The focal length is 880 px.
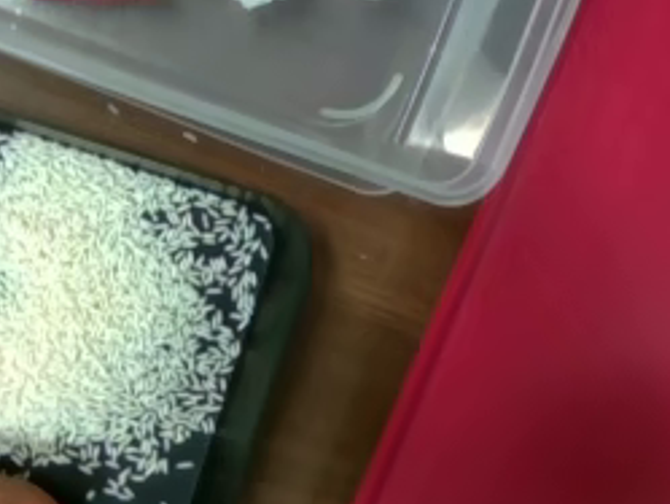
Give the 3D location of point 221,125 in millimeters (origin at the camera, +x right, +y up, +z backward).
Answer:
(-46, 52, -354)

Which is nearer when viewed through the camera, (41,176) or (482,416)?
(41,176)

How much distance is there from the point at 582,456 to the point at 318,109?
8.13 inches

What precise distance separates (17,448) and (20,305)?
6.0 cm

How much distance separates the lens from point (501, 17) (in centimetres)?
37.5

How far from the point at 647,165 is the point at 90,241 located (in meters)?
0.251

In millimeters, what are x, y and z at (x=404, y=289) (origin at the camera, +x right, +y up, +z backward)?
(32, -16, -392)

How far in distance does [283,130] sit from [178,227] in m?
0.060

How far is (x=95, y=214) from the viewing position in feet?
1.189

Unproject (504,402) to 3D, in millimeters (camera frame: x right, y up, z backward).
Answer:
(79, -69, -407)

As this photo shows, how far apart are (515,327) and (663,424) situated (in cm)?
9.2

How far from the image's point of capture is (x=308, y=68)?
1.201 ft

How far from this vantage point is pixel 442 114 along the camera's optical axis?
377 mm

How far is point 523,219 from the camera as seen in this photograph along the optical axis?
0.395m

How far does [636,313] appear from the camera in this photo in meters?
0.411

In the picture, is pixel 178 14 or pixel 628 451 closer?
pixel 178 14

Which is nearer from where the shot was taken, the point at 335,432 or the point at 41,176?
the point at 41,176

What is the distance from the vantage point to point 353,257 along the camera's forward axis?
38.6cm

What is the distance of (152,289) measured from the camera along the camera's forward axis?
37.1cm

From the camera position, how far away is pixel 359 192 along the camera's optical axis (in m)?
0.382

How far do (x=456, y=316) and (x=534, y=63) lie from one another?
0.486 ft
